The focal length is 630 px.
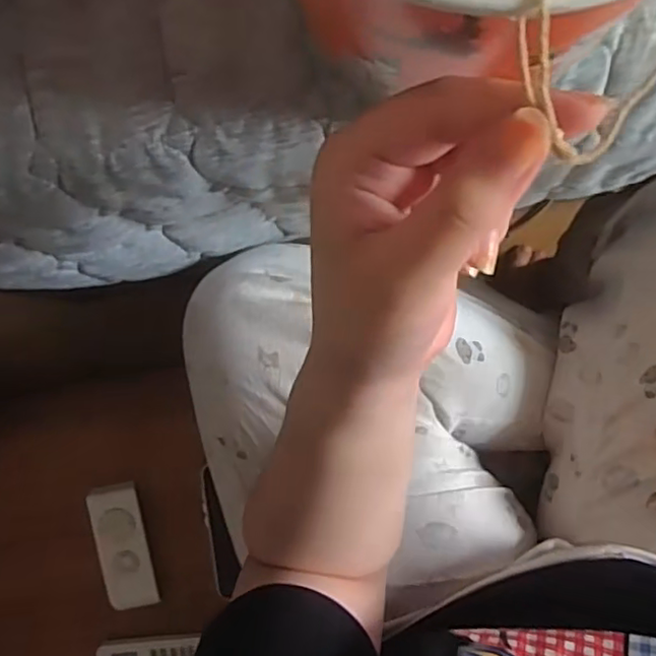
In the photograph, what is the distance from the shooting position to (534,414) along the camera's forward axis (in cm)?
52.5

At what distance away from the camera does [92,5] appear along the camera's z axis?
11.42 inches

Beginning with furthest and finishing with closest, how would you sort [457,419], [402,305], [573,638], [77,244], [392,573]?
[457,419], [392,573], [77,244], [573,638], [402,305]

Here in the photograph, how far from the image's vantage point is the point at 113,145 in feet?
0.97

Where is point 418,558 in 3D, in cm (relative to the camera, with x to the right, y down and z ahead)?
(6.8, 17.3, 45.7)

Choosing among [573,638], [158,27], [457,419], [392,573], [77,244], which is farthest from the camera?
[457,419]

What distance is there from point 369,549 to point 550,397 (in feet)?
0.77

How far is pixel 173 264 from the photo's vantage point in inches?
18.70

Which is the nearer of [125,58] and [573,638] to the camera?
[125,58]

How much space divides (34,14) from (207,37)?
0.08m

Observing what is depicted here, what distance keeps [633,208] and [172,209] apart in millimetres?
377

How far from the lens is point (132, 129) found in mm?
294

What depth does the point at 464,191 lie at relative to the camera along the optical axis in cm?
17.0

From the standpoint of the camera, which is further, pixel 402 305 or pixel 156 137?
pixel 156 137

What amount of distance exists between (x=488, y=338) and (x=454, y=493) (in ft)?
0.41

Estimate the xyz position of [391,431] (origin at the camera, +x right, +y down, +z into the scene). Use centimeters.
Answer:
(2.8, 4.6, 27.4)

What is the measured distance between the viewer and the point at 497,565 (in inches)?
18.76

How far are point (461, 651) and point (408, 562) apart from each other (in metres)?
0.15

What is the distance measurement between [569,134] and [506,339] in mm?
352

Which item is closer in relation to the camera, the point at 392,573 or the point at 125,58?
the point at 125,58

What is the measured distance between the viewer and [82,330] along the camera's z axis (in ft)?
2.76

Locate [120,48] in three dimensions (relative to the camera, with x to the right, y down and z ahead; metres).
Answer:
(-0.091, -0.122, 0.290)

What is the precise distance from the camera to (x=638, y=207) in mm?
523
